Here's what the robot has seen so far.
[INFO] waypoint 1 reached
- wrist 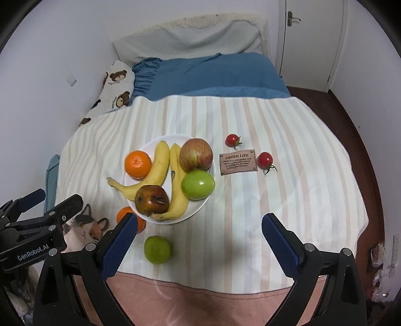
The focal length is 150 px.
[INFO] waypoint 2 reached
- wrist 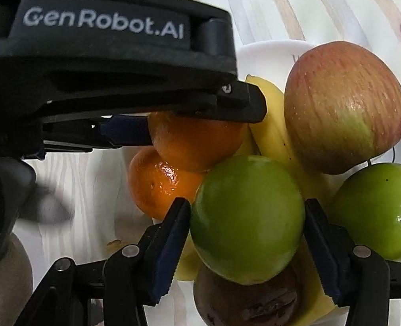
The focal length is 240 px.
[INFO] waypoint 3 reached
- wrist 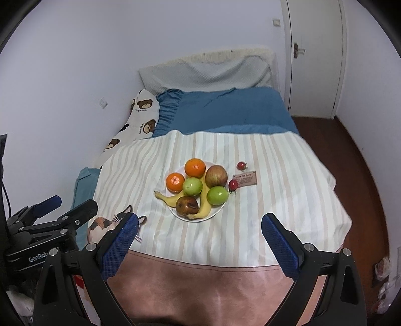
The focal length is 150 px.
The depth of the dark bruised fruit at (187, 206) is 41.1 cm.
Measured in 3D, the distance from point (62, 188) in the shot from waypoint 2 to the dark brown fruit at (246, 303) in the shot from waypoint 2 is 25.4 cm.
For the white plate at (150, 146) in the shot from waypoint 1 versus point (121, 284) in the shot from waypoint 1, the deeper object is the white plate at (150, 146) in the shot from waypoint 1.
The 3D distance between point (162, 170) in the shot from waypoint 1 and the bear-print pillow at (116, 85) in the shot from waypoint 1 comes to 112.1 cm.
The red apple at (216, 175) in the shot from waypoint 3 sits 43.2 cm from the camera.
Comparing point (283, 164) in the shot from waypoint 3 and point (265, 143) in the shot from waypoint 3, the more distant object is point (265, 143) in the shot from waypoint 3.
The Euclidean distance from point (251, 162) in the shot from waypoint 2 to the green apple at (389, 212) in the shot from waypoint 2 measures 6.3 cm.
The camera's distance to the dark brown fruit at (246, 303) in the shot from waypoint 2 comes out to 9.9 cm.
